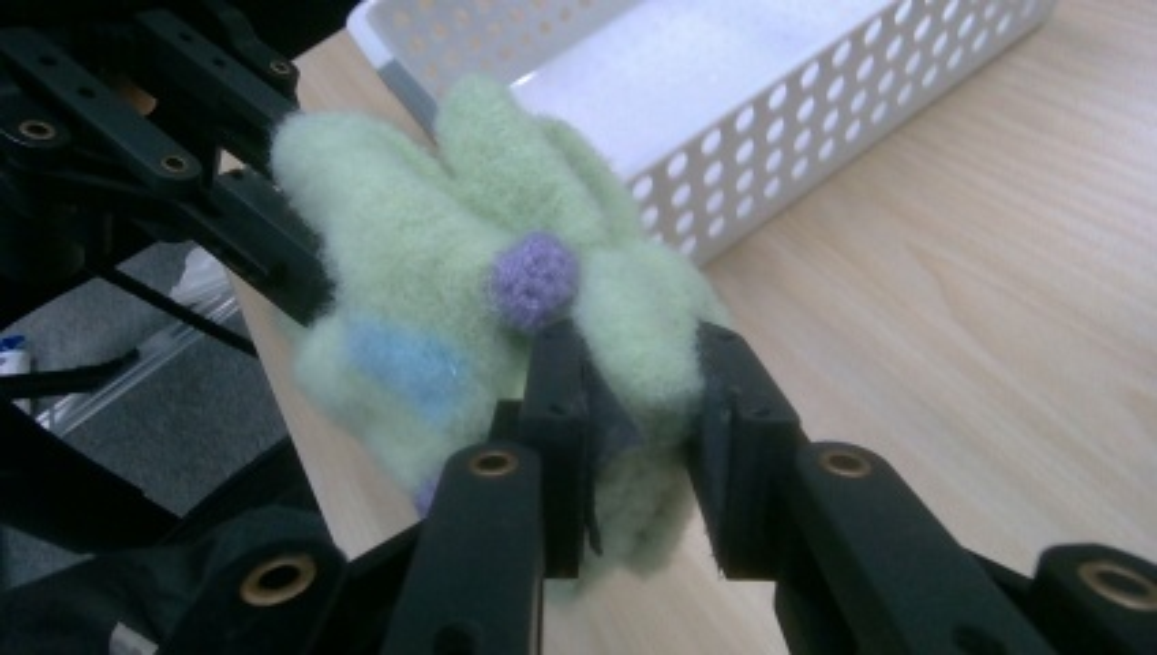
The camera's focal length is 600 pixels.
Set the gripper width for the purple bobble at <536, 266>: how wide is it?
Answer:
14 millimetres
What's the range from the camera to the plush?
A) 89 millimetres
B) 57 millimetres
Answer:
A
